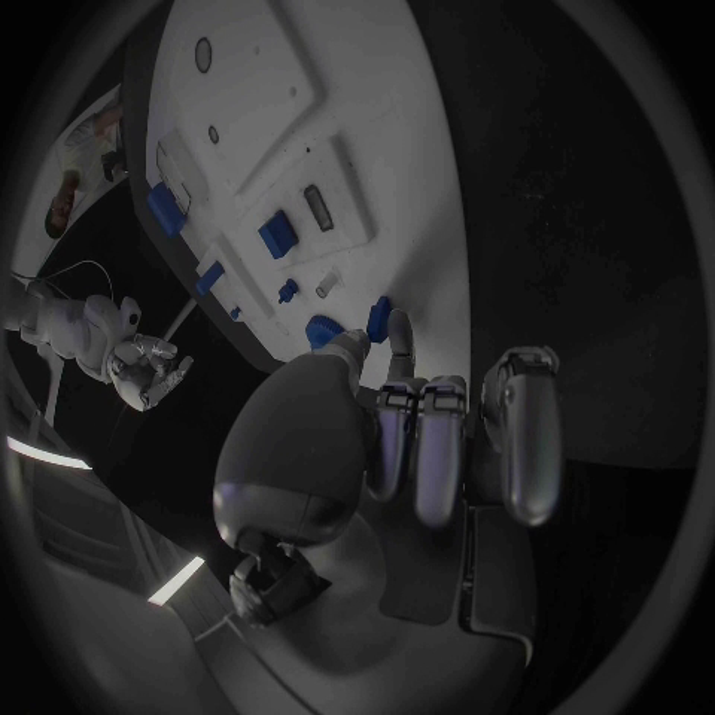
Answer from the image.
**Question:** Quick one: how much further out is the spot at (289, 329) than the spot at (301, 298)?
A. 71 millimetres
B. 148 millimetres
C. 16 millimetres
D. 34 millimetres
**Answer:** A

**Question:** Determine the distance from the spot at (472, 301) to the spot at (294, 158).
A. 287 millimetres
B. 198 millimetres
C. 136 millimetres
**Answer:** C

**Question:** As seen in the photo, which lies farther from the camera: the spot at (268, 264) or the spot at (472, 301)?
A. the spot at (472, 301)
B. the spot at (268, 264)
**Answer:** B

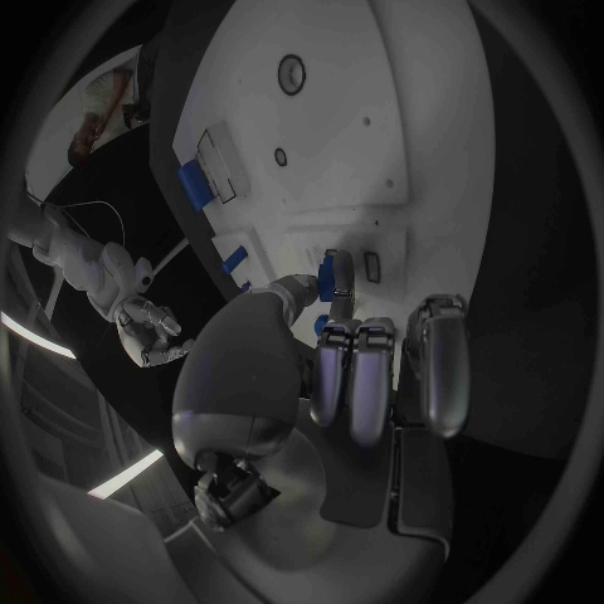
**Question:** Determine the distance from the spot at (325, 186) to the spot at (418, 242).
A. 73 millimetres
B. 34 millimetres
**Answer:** A

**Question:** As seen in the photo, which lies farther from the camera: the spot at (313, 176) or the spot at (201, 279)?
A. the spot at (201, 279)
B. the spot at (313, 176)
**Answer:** A

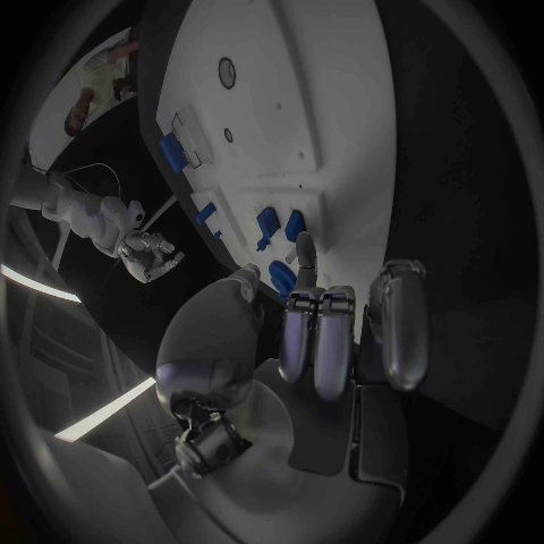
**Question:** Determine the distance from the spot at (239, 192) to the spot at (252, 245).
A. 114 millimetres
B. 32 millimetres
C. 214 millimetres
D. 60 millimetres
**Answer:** A

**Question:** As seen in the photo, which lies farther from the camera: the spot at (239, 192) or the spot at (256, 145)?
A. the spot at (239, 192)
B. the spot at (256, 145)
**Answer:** A

